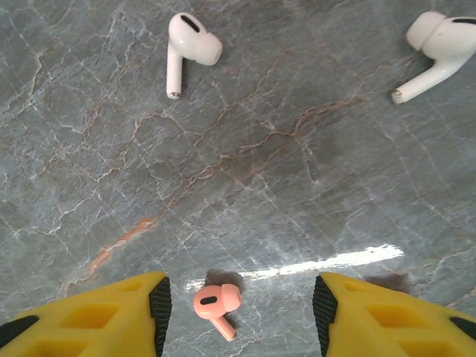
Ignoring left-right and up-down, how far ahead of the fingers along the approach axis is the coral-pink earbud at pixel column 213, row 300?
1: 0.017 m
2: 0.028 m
2: 0.028 m
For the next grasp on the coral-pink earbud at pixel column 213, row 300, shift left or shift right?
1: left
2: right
1: left
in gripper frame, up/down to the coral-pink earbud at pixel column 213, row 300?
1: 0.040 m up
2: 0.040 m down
2: 0.040 m down
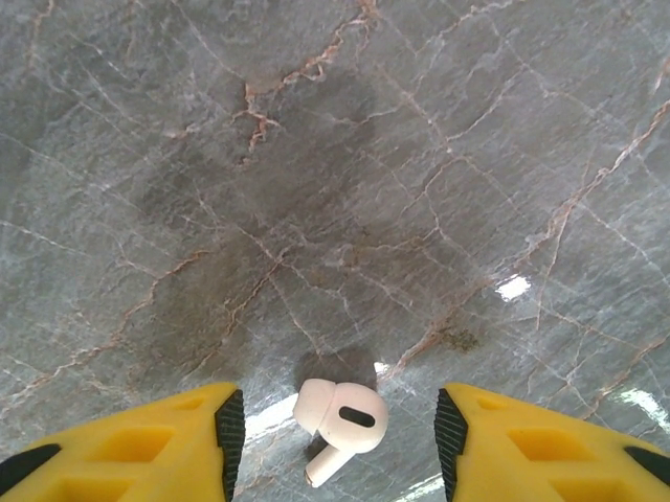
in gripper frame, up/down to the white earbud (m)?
0.002 m down
